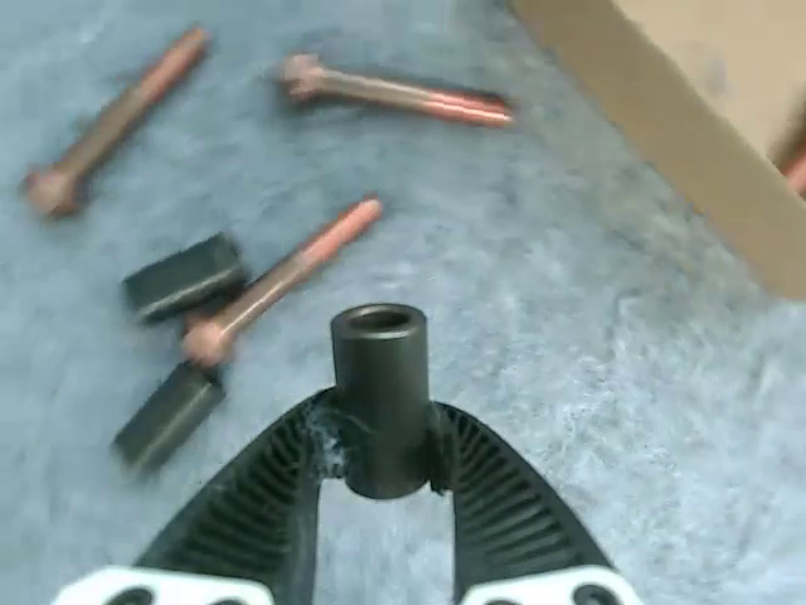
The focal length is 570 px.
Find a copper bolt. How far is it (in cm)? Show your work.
Pixel: (52, 185)
Endpoints: (35, 206), (200, 59)
Span in pixels = √((200 - 35)² + (206 - 59)²) = 221 px
Real span ≈ 6.8 cm
Distance from the camera = focal length × real span / span in pixels = 570 × 6.8 / 221 = 17.5 cm
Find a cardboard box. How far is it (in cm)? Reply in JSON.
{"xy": [723, 76], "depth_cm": 18.7}
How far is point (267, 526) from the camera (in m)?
0.086
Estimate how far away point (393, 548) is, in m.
0.193
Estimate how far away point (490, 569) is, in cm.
8.0
